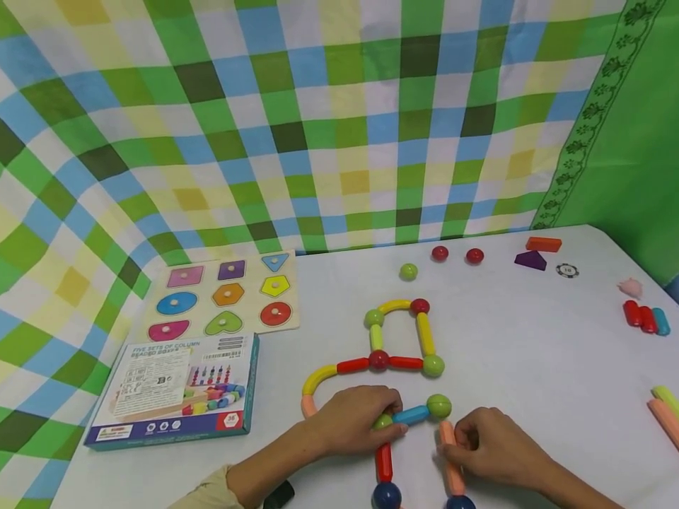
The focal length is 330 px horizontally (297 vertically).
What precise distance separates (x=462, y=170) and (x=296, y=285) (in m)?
0.402

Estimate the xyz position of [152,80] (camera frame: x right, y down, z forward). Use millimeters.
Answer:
(-258, -267, 471)

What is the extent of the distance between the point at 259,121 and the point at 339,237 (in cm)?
30.6

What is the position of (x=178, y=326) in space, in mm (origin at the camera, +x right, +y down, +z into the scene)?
(-304, 151, 637)

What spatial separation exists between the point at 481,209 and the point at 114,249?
0.714 metres

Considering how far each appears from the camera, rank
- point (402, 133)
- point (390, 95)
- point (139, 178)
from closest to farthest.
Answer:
point (390, 95) < point (402, 133) < point (139, 178)

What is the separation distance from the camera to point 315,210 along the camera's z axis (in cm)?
67.2

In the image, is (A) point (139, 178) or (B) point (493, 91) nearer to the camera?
(B) point (493, 91)

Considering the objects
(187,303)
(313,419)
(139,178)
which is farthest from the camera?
(187,303)

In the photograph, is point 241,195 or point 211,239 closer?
point 241,195

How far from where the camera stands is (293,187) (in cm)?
63.2

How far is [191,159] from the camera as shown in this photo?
0.573 metres

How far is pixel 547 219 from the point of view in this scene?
73.0cm

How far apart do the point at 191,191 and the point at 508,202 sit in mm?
622

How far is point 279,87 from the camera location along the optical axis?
490mm

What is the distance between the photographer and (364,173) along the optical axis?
1.968 feet

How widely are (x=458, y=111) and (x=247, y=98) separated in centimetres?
32.2

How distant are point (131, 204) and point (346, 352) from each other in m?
0.495

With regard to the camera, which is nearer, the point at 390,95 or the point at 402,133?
the point at 390,95

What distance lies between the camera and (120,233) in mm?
636

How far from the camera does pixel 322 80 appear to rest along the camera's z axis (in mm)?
479

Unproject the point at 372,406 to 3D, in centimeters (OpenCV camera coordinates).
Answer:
(4.2, 21.4, 41.9)

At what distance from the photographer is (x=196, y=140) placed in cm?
54.3
